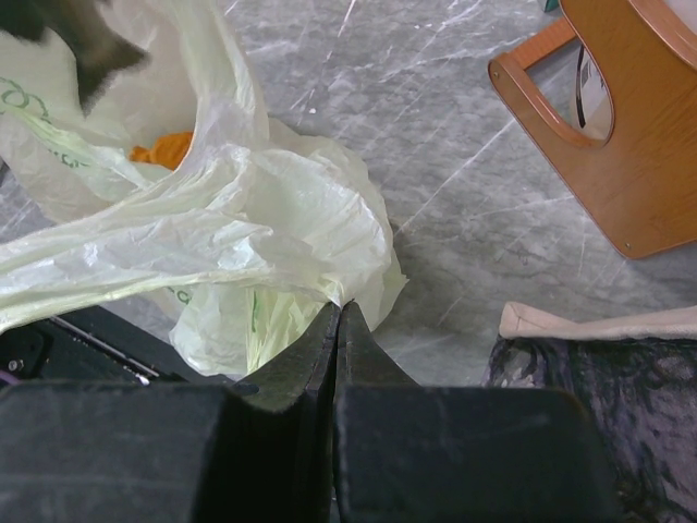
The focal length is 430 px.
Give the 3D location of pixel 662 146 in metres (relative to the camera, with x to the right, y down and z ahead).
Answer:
(0.155, -0.057, 0.214)

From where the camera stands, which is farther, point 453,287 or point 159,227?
point 453,287

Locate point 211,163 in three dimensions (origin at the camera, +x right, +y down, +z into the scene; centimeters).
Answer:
(-5.5, -3.7, 16.4)

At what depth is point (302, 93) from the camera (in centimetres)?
40.5

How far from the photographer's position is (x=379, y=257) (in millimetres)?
164

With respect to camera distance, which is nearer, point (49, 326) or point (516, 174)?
point (516, 174)

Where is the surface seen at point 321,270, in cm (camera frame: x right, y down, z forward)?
(-1.2, 0.4, 14.8)

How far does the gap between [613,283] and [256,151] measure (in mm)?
290

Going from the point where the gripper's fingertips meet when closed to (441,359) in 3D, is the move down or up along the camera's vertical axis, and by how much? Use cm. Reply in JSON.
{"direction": "down", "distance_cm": 6.2}

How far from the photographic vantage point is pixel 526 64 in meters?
0.337

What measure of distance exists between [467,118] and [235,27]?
25.3cm

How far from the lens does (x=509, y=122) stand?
1.181ft

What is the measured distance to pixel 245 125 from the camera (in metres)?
0.190

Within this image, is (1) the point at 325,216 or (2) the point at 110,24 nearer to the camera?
(1) the point at 325,216

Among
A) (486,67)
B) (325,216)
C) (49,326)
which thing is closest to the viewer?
(325,216)

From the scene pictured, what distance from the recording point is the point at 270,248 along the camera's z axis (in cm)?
13.8

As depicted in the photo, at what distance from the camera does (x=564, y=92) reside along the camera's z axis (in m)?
0.351

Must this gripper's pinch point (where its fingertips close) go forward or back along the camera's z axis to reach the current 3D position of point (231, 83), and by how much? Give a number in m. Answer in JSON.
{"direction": "forward", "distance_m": 0.045}

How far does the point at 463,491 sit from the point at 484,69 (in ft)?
1.314

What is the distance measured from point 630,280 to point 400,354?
0.613ft

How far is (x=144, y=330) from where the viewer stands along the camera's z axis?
410 mm

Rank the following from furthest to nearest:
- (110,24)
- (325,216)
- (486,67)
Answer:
(486,67), (110,24), (325,216)

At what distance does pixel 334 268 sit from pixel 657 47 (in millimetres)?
169

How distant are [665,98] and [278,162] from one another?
0.178m

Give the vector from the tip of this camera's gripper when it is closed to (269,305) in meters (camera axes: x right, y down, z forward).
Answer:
(-0.028, -0.001, 0.017)

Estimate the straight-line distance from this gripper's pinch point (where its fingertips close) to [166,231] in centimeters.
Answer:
6.2

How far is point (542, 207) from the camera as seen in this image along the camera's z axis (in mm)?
346
